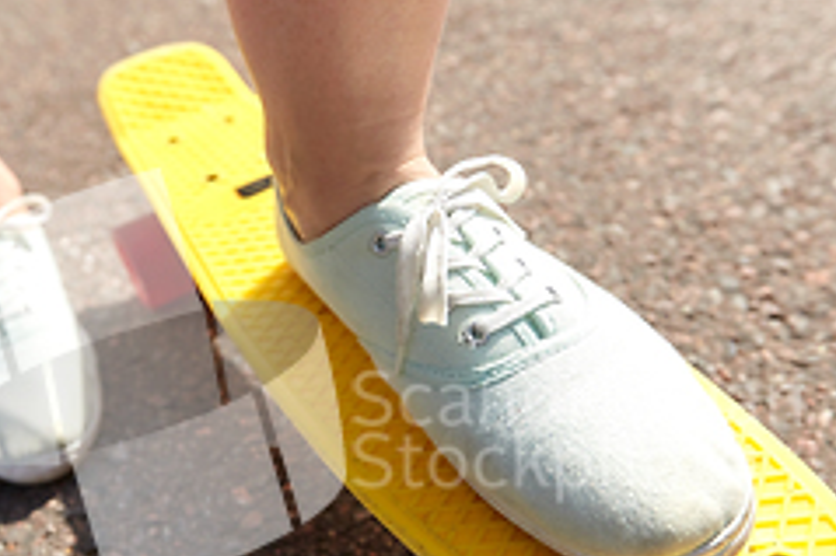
Does the camera see the shoelace @ (456, 253) from a shorter distance than the spot at (767, 274)? (yes/no) Answer: Yes
Give me the range from the camera to the white sneaker @ (536, 379). I need it in centimeters. Answer: Approximately 50.2 cm
Looking at this photo, what's the depth of the spot at (232, 145)? I need it in centimeters. Answer: Approximately 74.5 cm
the spot at (480, 288) vs the spot at (229, 452), which is further away Answer: The spot at (229, 452)
